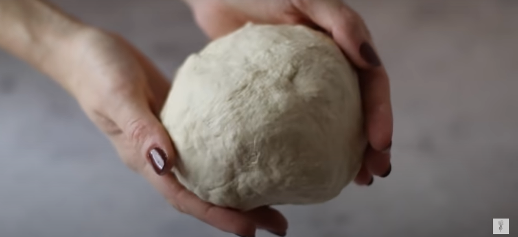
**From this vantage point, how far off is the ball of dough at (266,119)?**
approximately 61.5 cm

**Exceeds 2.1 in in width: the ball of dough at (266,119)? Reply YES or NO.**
YES

